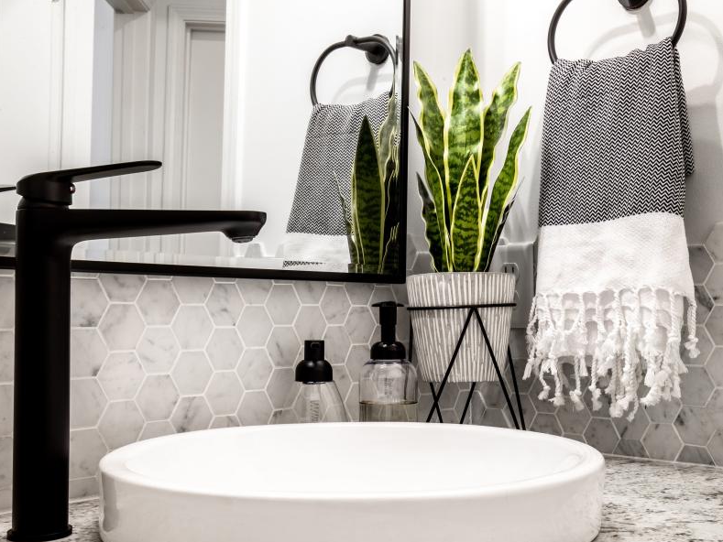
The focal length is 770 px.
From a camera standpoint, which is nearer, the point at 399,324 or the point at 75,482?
the point at 75,482

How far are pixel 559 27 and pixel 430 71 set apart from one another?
0.22 m

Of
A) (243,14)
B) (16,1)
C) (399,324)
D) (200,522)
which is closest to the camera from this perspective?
(200,522)

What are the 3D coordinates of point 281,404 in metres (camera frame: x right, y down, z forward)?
(-0.11, 0.18, 1.03)

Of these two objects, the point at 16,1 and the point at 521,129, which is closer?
the point at 16,1

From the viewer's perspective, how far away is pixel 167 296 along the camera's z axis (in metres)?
0.91

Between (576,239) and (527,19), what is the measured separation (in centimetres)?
43

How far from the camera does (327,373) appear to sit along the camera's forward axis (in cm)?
99

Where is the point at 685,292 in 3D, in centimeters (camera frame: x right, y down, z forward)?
(41, 3, 100)

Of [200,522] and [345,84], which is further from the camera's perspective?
[345,84]

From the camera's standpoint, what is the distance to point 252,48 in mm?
1015

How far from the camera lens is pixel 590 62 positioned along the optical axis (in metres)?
1.13

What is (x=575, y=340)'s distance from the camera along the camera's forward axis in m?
1.08

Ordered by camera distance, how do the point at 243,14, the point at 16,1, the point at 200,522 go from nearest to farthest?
1. the point at 200,522
2. the point at 16,1
3. the point at 243,14

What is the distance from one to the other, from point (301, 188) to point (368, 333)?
0.26 metres

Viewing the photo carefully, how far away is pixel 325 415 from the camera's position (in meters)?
0.99

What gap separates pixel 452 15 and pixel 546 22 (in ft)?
0.55

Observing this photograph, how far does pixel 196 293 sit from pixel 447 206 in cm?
40

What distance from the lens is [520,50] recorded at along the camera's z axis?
1.31 metres

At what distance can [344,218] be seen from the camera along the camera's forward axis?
1.12m

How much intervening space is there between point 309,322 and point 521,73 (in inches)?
22.6

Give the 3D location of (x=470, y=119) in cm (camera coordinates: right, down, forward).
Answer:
(16, -22, 111)

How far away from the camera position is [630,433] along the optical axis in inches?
44.4
